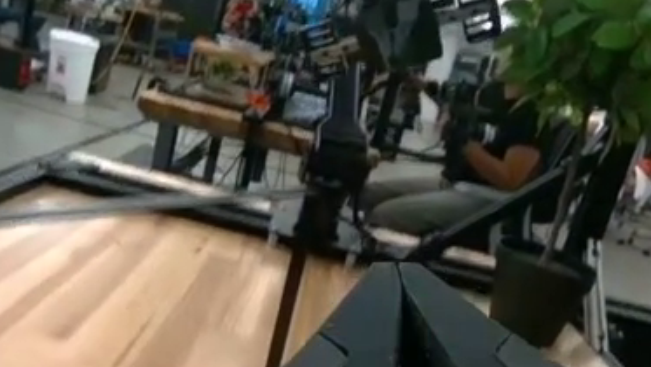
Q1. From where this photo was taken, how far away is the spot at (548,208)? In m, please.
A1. 0.77 metres

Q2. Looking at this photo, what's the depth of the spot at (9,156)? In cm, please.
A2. 345 centimetres

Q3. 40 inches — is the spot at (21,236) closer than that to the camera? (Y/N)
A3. Y

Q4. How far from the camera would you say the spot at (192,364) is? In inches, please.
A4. 18 inches

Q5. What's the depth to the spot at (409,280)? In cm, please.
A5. 9 centimetres

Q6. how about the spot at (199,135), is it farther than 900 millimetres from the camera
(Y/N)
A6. Y

